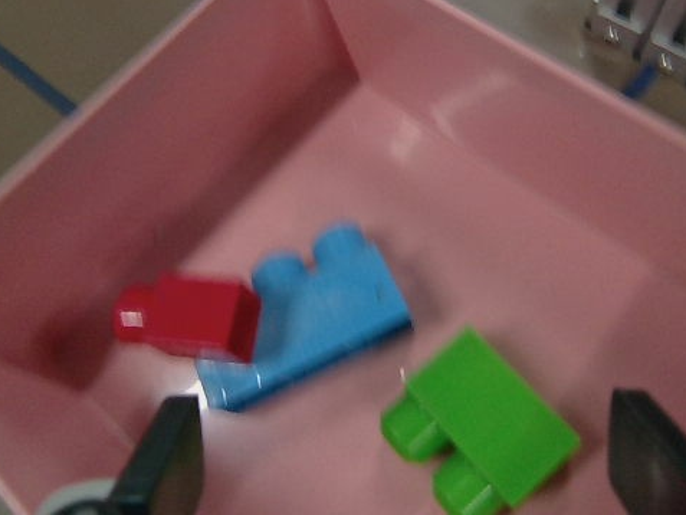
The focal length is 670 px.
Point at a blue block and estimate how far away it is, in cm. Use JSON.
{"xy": [325, 312], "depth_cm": 29.4}
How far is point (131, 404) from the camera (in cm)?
32.5
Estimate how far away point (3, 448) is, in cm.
23.8
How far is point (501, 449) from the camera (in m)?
0.26
